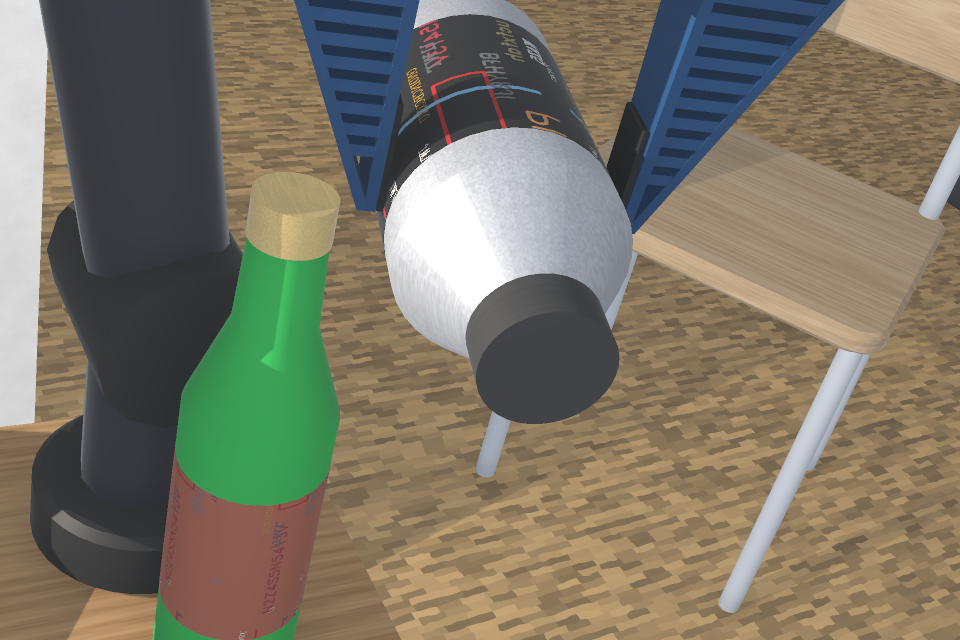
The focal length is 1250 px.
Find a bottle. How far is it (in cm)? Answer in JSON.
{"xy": [255, 433], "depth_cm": 44.7}
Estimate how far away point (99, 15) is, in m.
0.415
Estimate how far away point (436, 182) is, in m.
0.269
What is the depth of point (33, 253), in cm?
93.4
